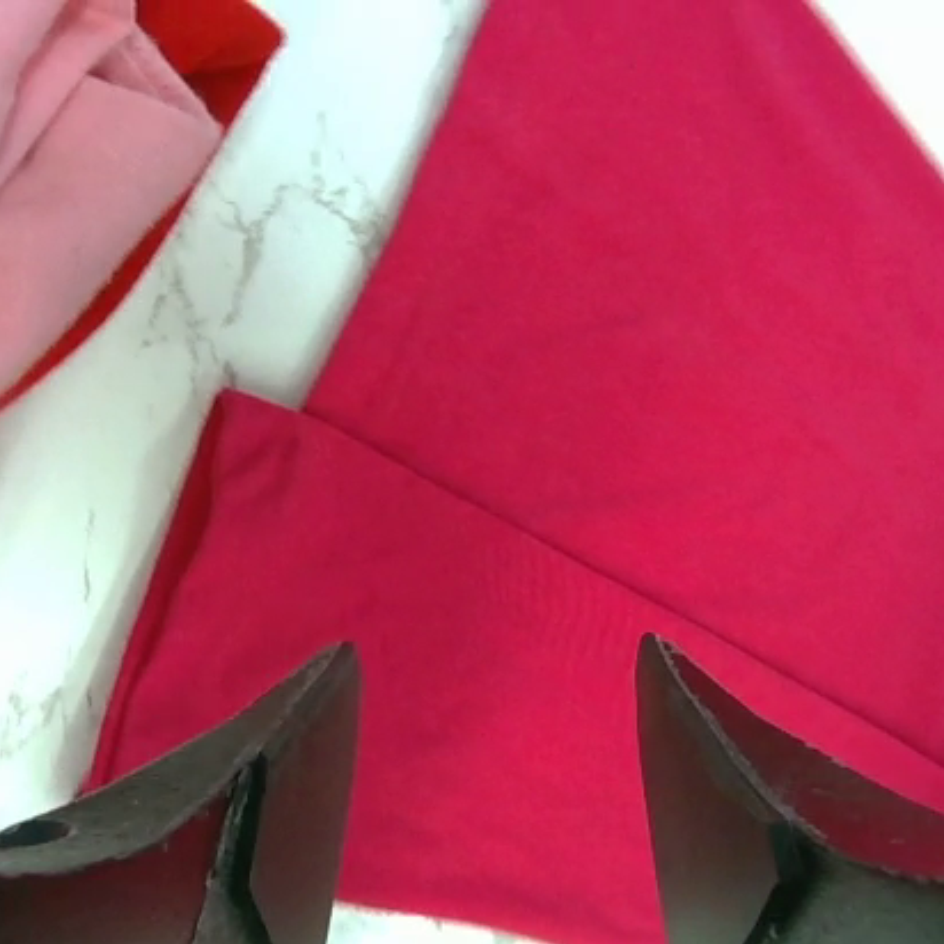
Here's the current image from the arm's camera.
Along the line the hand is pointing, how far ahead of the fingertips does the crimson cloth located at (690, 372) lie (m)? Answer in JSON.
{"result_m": 0.154}
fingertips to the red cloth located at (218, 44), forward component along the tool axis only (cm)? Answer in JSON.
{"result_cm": 6.8}
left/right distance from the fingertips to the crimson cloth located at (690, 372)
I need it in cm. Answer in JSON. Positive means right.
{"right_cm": 6.4}
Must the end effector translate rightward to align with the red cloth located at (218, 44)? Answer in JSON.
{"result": false}
